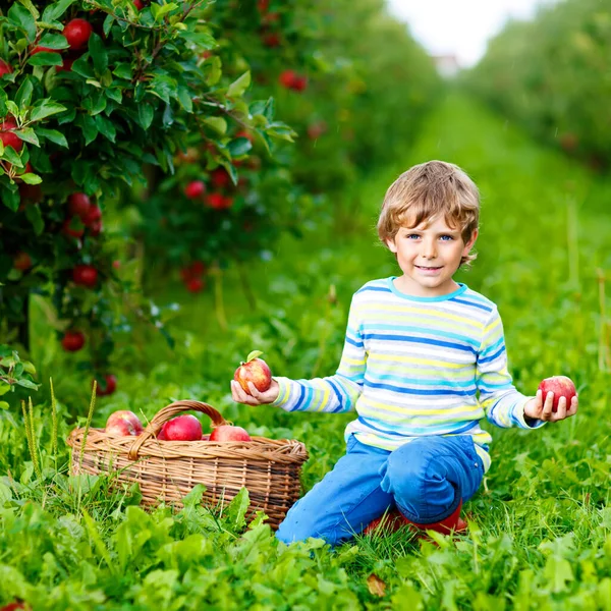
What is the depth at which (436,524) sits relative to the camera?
9.04 feet

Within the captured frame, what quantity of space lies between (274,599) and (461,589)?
482 millimetres

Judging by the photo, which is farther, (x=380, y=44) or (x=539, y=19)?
(x=539, y=19)

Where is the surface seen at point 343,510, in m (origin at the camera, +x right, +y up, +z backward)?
(0.12, -0.64, -2.75)

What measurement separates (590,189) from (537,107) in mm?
5020

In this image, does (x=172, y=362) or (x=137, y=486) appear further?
(x=172, y=362)

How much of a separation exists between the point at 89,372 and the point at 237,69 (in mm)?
1892

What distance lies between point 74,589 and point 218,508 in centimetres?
68

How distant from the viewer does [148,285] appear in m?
5.98

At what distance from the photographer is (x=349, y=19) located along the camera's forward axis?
1098 cm

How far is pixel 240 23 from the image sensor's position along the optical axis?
4.93 m

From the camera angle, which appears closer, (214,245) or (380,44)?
(214,245)

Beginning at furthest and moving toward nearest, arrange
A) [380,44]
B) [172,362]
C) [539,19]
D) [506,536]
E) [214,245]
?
[539,19]
[380,44]
[214,245]
[172,362]
[506,536]

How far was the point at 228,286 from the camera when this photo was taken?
7387 mm

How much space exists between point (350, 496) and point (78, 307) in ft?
5.98

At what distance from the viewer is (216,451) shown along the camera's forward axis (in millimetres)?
2734

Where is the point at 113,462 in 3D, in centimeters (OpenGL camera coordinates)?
(-61, -50, -281)

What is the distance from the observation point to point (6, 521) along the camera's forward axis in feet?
7.84

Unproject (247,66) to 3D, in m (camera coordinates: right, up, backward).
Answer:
(-0.29, 1.21, -4.49)

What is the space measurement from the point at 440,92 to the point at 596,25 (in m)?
31.7

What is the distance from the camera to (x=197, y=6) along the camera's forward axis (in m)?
2.97

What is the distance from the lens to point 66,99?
3072 millimetres

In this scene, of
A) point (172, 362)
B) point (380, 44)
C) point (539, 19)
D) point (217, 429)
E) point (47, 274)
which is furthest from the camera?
point (539, 19)
